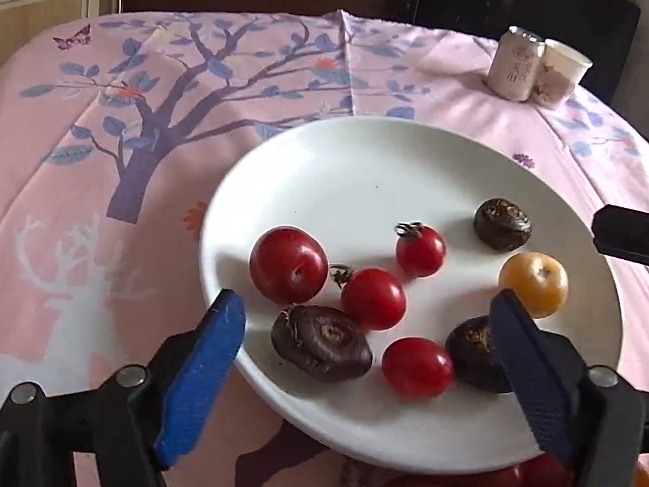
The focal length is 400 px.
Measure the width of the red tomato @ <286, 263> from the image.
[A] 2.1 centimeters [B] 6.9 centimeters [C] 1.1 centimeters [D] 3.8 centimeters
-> [D] 3.8 centimeters
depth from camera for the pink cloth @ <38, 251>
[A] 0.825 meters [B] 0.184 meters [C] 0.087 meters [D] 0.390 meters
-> [B] 0.184 meters
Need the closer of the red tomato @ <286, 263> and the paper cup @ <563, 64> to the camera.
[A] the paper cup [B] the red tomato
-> [B] the red tomato
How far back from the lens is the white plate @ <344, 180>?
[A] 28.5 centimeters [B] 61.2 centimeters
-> [A] 28.5 centimeters
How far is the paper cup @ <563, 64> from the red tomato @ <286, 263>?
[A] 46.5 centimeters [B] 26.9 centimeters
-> [A] 46.5 centimeters
